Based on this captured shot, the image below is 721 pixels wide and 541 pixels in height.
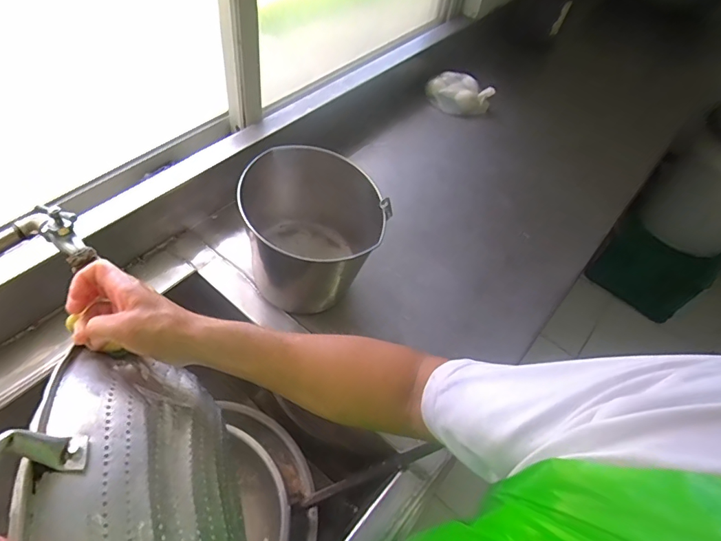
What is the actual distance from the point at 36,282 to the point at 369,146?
706mm

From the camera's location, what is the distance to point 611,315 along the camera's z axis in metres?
2.040

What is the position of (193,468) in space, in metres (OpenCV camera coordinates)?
(-0.152, 0.180, 0.395)

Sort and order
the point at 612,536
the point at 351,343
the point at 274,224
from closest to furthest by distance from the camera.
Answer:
1. the point at 612,536
2. the point at 351,343
3. the point at 274,224

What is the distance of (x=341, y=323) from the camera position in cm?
74.4

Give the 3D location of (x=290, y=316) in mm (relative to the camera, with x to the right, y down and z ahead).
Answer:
(-117, 77, 736)

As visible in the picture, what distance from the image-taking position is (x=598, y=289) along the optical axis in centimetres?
198.8

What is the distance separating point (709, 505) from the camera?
203mm

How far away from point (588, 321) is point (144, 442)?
6.708 ft

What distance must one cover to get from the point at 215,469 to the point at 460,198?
0.744 m

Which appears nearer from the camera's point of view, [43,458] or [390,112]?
[43,458]

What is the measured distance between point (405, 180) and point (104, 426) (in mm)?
746

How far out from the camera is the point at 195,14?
2.499 ft

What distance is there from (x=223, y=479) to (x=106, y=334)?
0.177 meters

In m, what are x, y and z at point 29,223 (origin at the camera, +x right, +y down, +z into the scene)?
(-0.413, -0.059, 0.523)

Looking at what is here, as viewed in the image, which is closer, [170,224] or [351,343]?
[351,343]

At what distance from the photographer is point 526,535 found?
0.250 metres

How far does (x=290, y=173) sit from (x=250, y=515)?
0.625 meters

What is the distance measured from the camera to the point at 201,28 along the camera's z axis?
2.554 feet

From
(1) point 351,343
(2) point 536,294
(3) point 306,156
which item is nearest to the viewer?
(1) point 351,343

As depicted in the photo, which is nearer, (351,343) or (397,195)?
(351,343)

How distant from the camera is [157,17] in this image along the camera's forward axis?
2.484 ft

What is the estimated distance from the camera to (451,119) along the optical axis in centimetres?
118.0
